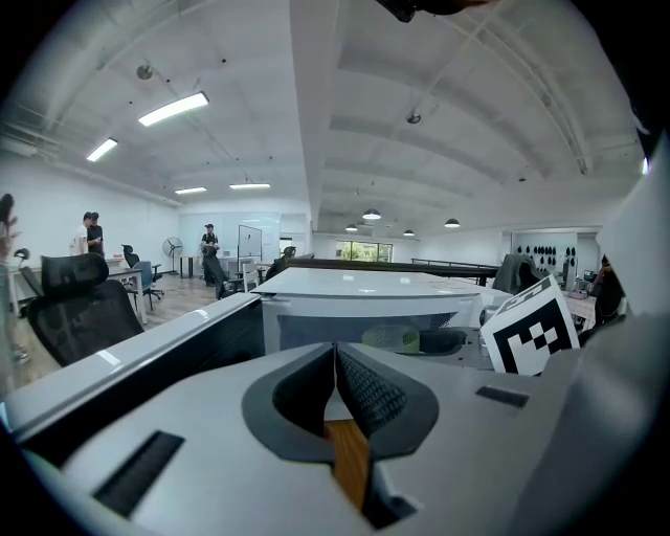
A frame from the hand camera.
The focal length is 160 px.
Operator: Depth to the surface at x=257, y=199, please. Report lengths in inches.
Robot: 217.2in
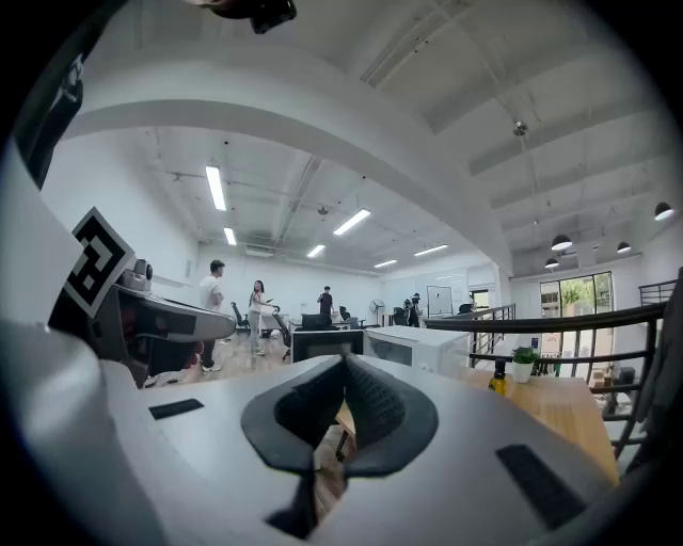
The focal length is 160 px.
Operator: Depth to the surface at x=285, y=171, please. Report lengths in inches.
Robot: 113.5in
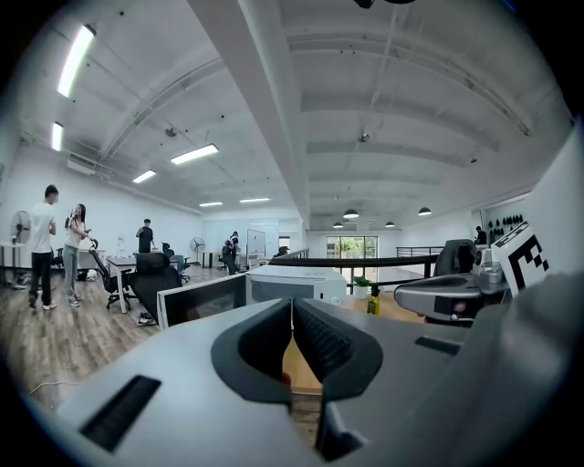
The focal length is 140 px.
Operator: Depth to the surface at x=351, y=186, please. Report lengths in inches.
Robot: 226.4in
